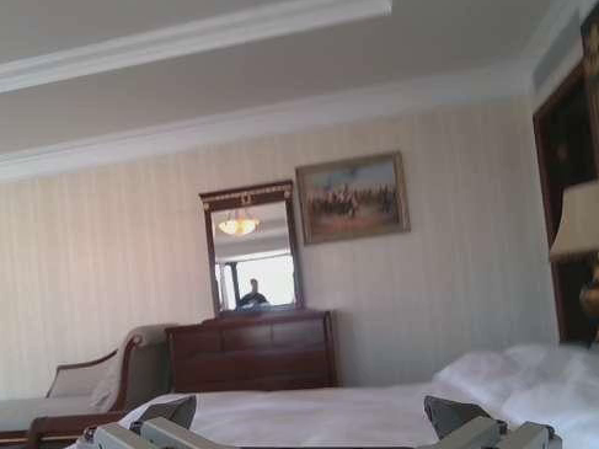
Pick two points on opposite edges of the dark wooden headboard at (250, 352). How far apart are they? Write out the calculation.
Real size ≈ 112.0 cm
Edges: (171, 357), (333, 347)
Size in pixels = √((333 - 171)² + (357 - 347)²) = 162 px
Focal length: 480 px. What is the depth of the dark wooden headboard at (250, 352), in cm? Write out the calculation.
Distance = focal length · real size / size in pixels = 480 · 112.0 / 162 = 331.9 cm
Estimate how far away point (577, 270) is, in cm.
311.9
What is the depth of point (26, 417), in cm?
330.8
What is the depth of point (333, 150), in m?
3.634
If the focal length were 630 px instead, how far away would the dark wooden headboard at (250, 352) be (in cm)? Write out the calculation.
Distance = focal length · real size / size in pixels = 630 · 112.0 / 162 = 435.6 cm
